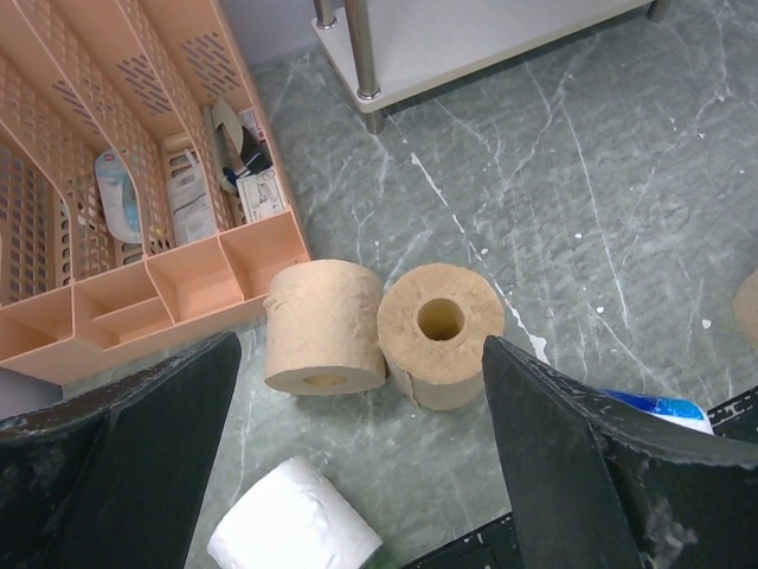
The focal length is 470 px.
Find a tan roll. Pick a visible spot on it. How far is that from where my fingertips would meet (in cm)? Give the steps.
Where the fingertips would meet: at (381, 346), depth ≈ 14.9 cm
Tan roll: at (322, 302), depth ≈ 42.6 cm
Ahead = object depth - fingertip depth = 42.6 - 14.9 = 27.7 cm
Right of the fingertips ≈ -5.2 cm
Down from the fingertips ≈ -0.5 cm
Total distance = √(ahead² + right² + down²) = √(27.7² + (-5.2)² + (-0.5)²) = 28.2 cm
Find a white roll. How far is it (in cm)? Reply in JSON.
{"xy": [290, 522], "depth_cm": 35.5}
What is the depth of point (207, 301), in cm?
53.0
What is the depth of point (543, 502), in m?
0.10
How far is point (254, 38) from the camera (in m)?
0.70
